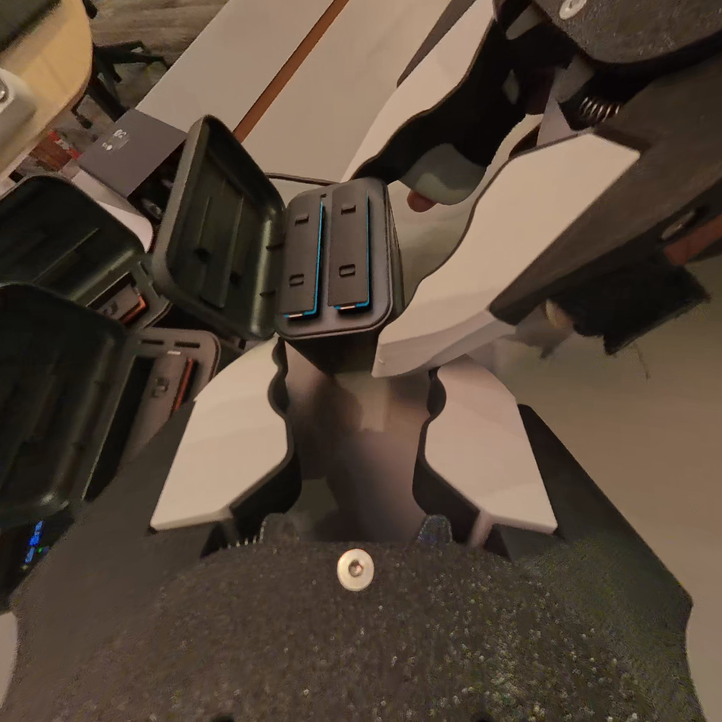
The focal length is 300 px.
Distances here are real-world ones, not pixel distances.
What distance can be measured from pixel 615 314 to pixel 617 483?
74 mm

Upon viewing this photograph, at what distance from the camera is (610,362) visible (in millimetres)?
129

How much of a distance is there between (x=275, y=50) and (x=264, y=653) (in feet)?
1.386

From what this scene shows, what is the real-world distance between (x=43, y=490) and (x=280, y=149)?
0.251m

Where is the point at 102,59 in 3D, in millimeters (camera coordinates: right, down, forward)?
(-1469, -1716, 1724)

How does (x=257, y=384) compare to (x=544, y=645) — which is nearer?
(x=544, y=645)

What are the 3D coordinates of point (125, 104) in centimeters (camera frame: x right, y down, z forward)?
(-144.7, -157.2, 185.8)

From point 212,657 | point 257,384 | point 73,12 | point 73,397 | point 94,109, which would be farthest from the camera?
point 94,109

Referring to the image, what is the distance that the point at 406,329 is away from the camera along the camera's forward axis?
99 mm

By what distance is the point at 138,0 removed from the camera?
2.494m

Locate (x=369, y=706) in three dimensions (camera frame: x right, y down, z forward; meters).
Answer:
(0.001, 0.042, 0.037)

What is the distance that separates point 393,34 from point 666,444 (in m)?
0.342

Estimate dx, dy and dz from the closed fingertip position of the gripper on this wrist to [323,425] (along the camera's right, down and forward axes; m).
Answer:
(-0.017, 0.042, 0.008)

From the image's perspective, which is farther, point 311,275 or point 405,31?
point 405,31

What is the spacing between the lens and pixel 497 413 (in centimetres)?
8.6

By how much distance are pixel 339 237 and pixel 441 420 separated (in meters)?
0.079

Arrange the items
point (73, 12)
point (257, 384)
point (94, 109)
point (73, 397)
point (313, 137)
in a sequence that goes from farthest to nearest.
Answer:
point (94, 109)
point (313, 137)
point (73, 12)
point (73, 397)
point (257, 384)

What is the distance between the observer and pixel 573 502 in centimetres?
6.4

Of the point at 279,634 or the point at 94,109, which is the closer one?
the point at 279,634

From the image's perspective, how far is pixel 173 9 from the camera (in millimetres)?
2236

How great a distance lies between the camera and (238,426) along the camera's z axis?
8.0 cm

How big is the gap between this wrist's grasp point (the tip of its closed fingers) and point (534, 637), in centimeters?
11.5

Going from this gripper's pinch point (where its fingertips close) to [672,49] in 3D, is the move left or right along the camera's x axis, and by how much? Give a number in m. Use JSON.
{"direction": "right", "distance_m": 0.057}

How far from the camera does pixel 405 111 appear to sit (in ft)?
0.373

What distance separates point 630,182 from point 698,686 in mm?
148

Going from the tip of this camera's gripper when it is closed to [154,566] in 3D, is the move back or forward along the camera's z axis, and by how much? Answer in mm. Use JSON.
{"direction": "back", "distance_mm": 91}

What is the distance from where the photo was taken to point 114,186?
0.226 m
